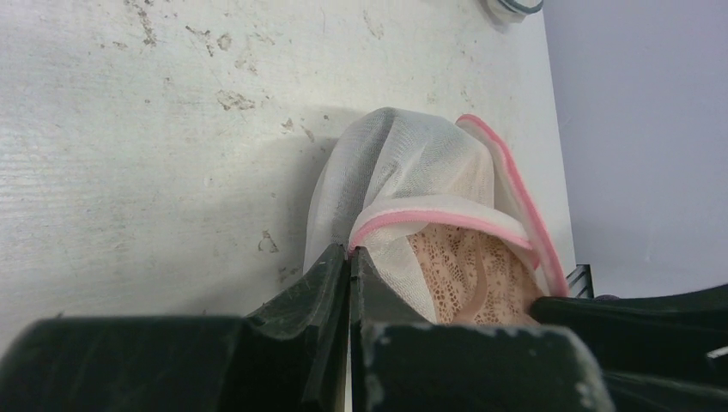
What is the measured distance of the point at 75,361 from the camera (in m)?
0.031

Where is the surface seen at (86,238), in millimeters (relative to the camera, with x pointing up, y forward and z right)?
(-11, 147, -110)

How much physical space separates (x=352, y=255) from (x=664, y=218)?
70.5 centimetres

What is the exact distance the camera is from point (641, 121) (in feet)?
2.051

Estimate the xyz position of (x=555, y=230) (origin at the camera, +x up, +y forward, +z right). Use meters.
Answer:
(-0.032, 0.597, 0.313)

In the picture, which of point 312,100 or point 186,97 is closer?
point 186,97

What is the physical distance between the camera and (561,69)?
0.697 m

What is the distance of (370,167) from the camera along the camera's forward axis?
0.588 feet

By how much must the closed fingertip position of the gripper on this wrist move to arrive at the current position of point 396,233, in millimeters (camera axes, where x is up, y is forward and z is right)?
(7, 9, 20)

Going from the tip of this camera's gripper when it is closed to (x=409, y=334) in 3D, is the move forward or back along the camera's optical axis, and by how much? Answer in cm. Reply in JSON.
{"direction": "back", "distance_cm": 11.7}

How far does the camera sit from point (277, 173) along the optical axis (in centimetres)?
21.7

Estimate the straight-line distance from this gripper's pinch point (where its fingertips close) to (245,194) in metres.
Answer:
0.081

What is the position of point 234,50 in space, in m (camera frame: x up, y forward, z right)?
(0.088, 0.203, -0.070)

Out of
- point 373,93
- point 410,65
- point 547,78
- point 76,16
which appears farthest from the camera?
point 547,78

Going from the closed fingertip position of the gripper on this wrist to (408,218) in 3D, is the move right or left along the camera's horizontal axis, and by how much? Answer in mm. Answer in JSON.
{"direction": "right", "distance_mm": 24}

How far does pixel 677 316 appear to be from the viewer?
201mm

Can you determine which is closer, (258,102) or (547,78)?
(258,102)

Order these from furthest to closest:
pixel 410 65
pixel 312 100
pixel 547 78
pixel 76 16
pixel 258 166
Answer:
1. pixel 547 78
2. pixel 410 65
3. pixel 312 100
4. pixel 258 166
5. pixel 76 16

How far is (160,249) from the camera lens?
0.546 ft

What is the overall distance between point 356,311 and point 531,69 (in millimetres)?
618

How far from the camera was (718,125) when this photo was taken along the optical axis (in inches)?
22.24

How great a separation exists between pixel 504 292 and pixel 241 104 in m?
0.188

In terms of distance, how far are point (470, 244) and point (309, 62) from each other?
0.155 meters

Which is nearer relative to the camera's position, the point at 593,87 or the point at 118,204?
the point at 118,204

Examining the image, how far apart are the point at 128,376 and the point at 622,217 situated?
31.27 inches

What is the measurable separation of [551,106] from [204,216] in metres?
0.641

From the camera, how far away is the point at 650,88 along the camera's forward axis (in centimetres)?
61.3
